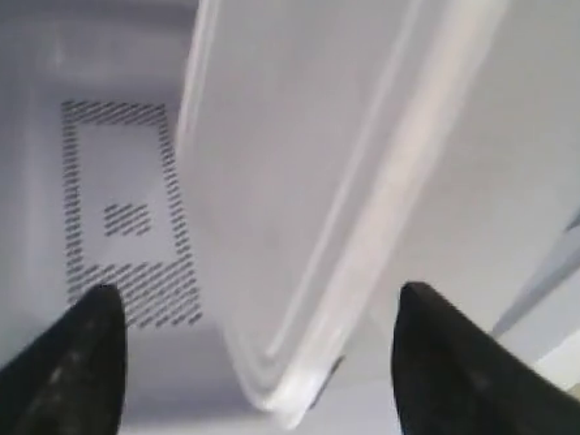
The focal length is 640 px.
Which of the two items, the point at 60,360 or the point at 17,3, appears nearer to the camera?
the point at 60,360

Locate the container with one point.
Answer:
(342,107)

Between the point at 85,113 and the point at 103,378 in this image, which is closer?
the point at 103,378

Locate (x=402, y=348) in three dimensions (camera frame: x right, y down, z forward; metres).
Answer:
(0.019, 0.022, 0.114)

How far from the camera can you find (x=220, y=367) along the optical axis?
0.26 meters

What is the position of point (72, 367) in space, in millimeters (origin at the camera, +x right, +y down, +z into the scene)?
(-30, 20, 89)

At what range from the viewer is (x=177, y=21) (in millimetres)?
361

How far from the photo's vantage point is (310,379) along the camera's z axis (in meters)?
0.18

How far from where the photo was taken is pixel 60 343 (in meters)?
0.09

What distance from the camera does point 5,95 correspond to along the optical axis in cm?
31.2

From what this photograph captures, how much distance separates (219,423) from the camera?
0.23 metres

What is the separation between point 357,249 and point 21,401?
0.09 meters

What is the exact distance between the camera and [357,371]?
25.5 centimetres

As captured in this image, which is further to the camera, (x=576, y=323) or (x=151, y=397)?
(x=151, y=397)

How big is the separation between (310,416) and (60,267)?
12.0 cm

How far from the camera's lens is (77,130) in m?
0.32

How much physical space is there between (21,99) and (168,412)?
0.18m

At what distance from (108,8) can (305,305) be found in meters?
0.25
